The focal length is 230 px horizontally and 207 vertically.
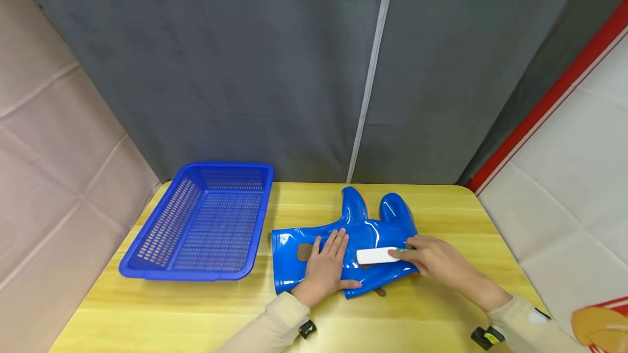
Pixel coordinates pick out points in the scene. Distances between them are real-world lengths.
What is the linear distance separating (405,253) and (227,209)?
0.488 m

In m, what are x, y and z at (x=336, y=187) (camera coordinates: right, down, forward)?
(0.067, 0.041, 0.732)

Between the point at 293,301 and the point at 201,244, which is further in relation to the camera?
the point at 201,244

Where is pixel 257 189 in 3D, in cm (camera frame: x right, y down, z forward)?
(-17.7, 4.7, 70.2)

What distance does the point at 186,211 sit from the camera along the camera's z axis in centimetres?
63.0

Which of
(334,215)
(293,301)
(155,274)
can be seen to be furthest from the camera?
(334,215)

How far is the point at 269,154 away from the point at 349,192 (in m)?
0.255

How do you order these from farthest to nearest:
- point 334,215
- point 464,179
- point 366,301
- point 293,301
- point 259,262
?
point 464,179 → point 334,215 → point 259,262 → point 366,301 → point 293,301

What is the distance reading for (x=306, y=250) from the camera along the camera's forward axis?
561 mm

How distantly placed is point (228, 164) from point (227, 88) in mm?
245

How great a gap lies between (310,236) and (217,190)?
13.42 inches

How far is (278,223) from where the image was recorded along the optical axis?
0.631 m

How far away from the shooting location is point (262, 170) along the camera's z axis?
0.658 m

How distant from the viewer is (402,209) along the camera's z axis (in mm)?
611

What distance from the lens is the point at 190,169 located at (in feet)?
2.141

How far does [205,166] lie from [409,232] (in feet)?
1.906

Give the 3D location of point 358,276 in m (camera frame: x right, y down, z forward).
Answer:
(0.095, 0.249, 0.507)

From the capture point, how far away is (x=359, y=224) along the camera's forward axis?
572 mm

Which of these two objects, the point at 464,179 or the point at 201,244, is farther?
the point at 464,179

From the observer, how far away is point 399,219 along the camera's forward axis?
1.910 feet

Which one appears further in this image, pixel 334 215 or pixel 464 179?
pixel 464 179

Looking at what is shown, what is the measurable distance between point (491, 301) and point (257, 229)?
0.437m

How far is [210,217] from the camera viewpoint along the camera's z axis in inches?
25.46
